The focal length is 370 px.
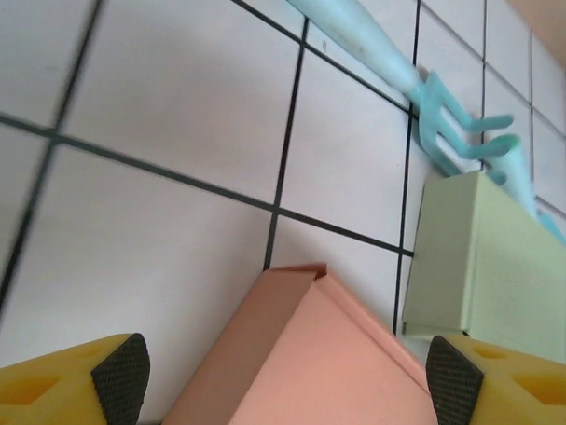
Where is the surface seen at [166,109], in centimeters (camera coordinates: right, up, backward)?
(-5.1, 4.5, -16.0)

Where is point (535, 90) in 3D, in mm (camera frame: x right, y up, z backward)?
(281, 135, -408)

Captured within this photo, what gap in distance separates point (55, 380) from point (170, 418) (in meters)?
0.087

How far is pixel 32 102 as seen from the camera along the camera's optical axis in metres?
0.131

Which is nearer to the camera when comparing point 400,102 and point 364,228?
point 364,228

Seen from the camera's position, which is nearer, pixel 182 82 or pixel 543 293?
pixel 182 82

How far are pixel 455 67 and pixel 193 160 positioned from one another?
25.6 cm

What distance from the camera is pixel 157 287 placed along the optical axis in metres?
0.149

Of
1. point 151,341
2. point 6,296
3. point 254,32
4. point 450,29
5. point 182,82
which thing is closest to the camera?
point 6,296

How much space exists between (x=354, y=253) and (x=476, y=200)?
3.26 inches

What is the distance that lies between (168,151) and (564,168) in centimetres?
47.0

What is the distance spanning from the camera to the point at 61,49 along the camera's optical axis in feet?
0.456

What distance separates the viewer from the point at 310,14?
0.683 ft

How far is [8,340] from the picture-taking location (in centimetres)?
11.9

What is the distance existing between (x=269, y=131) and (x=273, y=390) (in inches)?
4.76

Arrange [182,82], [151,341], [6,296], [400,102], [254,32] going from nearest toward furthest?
1. [6,296]
2. [151,341]
3. [182,82]
4. [254,32]
5. [400,102]

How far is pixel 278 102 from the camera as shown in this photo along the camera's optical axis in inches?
7.72

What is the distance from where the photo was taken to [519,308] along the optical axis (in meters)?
0.238

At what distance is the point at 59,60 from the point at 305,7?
0.129 metres

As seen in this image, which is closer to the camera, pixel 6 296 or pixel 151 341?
pixel 6 296

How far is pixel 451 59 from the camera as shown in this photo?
0.308m

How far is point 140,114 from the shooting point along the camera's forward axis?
6.04 inches

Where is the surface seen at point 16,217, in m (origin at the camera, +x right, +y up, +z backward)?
(-0.091, -0.002, -0.125)
